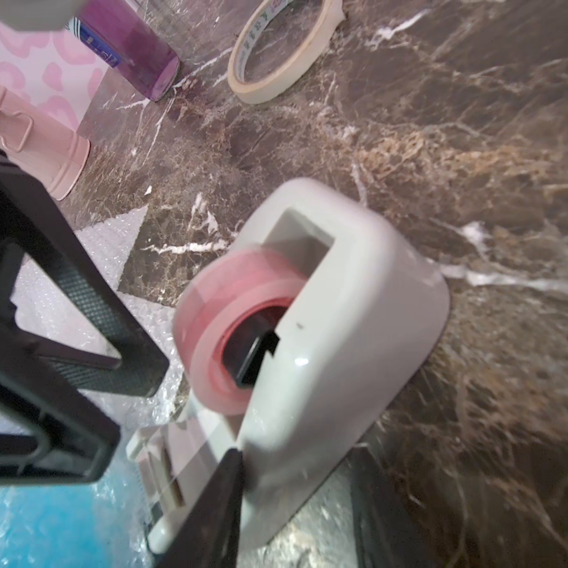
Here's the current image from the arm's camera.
Is the dispenser at (341, 315) within a radius of 9 centimetres around the gripper fingertips? Format: JSON
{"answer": true}
